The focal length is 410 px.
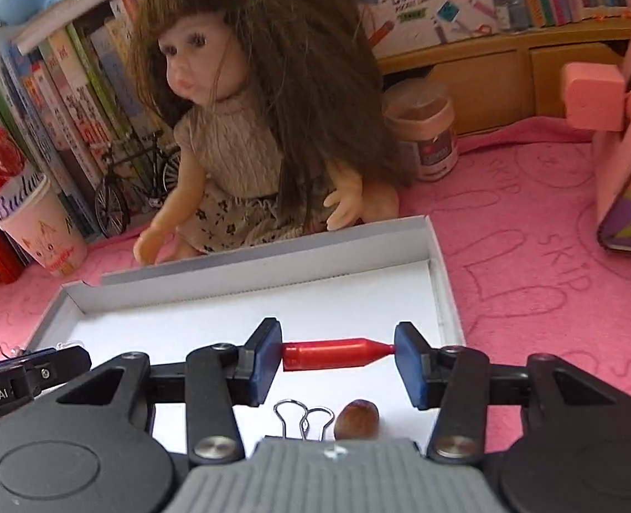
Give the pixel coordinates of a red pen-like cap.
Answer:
(336,354)

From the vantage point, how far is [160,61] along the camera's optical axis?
0.267 meters

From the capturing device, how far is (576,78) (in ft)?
0.640

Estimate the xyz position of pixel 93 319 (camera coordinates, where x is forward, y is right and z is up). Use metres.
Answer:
(0.319, -0.193, -0.057)

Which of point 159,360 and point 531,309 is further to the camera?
point 159,360

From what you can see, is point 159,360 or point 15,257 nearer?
point 159,360

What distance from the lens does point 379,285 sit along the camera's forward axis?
0.254 metres

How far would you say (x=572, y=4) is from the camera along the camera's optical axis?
28.2cm

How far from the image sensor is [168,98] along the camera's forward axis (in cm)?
30.4

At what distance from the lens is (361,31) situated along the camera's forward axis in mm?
254

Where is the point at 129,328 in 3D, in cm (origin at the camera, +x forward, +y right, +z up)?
(29.7, -14.5, -5.7)

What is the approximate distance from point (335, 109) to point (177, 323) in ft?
0.602

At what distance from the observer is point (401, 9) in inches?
11.57

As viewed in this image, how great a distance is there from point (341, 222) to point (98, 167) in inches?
13.09

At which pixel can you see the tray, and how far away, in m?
(253,254), 0.271 m

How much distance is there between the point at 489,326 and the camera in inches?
8.23

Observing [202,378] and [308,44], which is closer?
[202,378]

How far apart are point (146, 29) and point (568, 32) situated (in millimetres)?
348

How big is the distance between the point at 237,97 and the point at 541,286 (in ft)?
0.758
